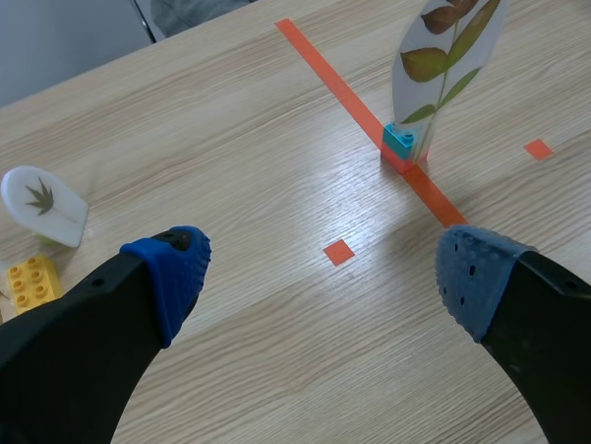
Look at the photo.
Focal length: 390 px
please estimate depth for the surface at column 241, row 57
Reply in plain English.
Measured from the camera, the surface at column 241, row 57 is 0.486 m away.
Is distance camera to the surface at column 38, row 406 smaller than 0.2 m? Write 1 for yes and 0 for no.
1
